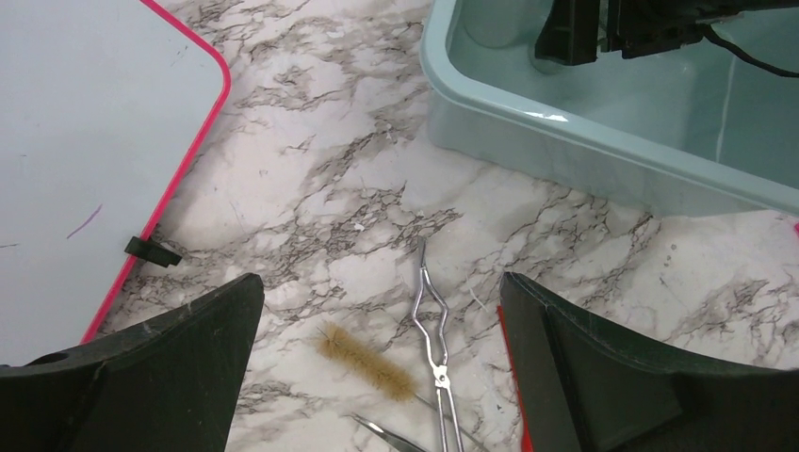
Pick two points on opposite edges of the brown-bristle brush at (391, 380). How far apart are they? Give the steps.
Actual size ~ 11.5 cm
Edge pixels: (320, 334), (435, 410)
Size in pixels = sqrt((435 - 320)**2 + (410 - 334)**2) = 138 px
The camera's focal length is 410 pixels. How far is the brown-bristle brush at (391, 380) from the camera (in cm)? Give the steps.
Distance = focal length * actual size / size in pixels = 410 * 11.5 / 138 = 34.2 cm
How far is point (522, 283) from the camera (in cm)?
12.8
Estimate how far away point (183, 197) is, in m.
0.34
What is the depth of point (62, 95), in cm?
25.2
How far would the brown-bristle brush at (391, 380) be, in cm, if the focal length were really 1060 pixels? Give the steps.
Distance = focal length * actual size / size in pixels = 1060 * 11.5 / 138 = 88.3 cm
